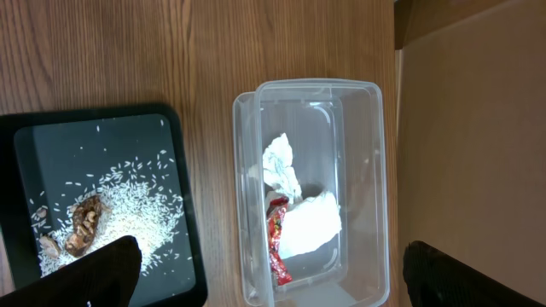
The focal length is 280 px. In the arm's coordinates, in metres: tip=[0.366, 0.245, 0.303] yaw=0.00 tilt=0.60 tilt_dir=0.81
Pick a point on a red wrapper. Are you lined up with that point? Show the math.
Red wrapper: pixel (279, 204)
Going straight down, the gripper lands at: (175, 171)
Error right in the picture ≈ 0.129 m
Error up in the picture ≈ -0.044 m
Picture right, in the arm's axes = (cos(yaw), sin(yaw)) = (cos(0.00), sin(0.00)) = (1.000, 0.000)
Picture up, in the arm's axes = (-sin(yaw), cos(yaw)) = (0.000, 1.000)
Move = error right × picture right + error up × picture up = 0.129 × (1.000, 0.000) + (-0.044) × (0.000, 1.000) = (0.129, -0.044) m
Target = tip + move = (0.366, 0.245) + (0.129, -0.044) = (0.495, 0.201) m
Distance to move = √(0.129² + (-0.044)²) = 0.136 m
Lined up (within 0.02 m)? 0.136 ≥ 0.02, so no
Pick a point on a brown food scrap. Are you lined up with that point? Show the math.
Brown food scrap: pixel (86, 216)
Going straight down, the gripper lands at: (175, 171)
Error right in the picture ≈ -0.101 m
Error up in the picture ≈ -0.048 m
Picture right, in the arm's axes = (cos(yaw), sin(yaw)) = (cos(0.00), sin(0.00)) = (1.000, 0.000)
Picture up, in the arm's axes = (-sin(yaw), cos(yaw)) = (0.000, 1.000)
Move = error right × picture right + error up × picture up = -0.101 × (1.000, 0.000) + (-0.048) × (0.000, 1.000) = (-0.101, -0.048) m
Target = tip + move = (0.366, 0.245) + (-0.101, -0.048) = (0.265, 0.197) m
Distance to move = √((-0.101)² + (-0.048)²) = 0.112 m
Lined up (within 0.02 m)? 0.112 ≥ 0.02, so no
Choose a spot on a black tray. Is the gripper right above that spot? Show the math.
Black tray: pixel (31, 178)
Going straight down, the gripper lands at: (175, 171)
Error right in the picture ≈ -0.156 m
Error up in the picture ≈ -0.004 m
Picture right, in the arm's axes = (cos(yaw), sin(yaw)) = (cos(0.00), sin(0.00)) = (1.000, 0.000)
Picture up, in the arm's axes = (-sin(yaw), cos(yaw)) = (0.000, 1.000)
Move = error right × picture right + error up × picture up = -0.156 × (1.000, 0.000) + (-0.004) × (0.000, 1.000) = (-0.156, -0.004) m
Target = tip + move = (0.366, 0.245) + (-0.156, -0.004) = (0.210, 0.241) m
Distance to move = √((-0.156)² + (-0.004)²) = 0.156 m
Lined up (within 0.02 m)? 0.156 ≥ 0.02, so no
